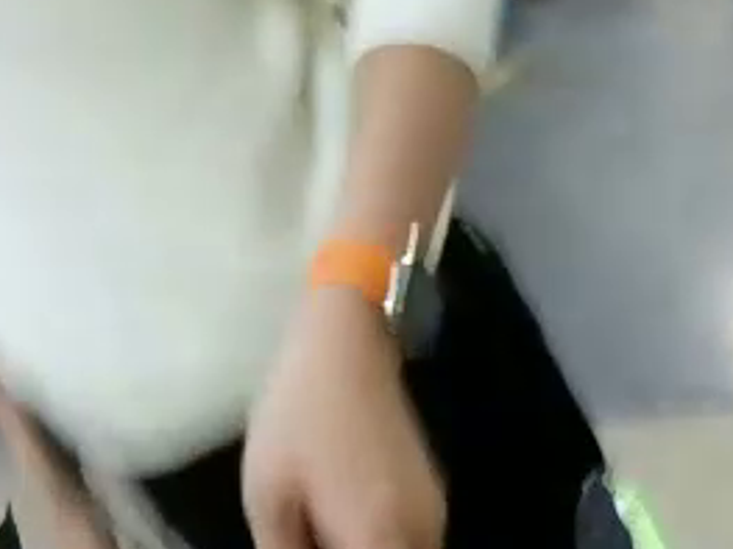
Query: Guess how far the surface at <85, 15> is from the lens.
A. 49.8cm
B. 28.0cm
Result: A. 49.8cm
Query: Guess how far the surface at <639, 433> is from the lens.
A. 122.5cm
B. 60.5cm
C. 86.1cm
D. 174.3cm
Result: D. 174.3cm
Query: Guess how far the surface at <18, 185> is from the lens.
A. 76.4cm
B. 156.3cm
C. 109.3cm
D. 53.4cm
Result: D. 53.4cm
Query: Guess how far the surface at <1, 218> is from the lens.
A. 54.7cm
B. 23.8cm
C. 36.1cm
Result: A. 54.7cm
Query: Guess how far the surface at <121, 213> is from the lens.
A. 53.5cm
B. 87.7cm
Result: A. 53.5cm
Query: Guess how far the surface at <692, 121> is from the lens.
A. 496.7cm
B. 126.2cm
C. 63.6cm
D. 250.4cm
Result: D. 250.4cm
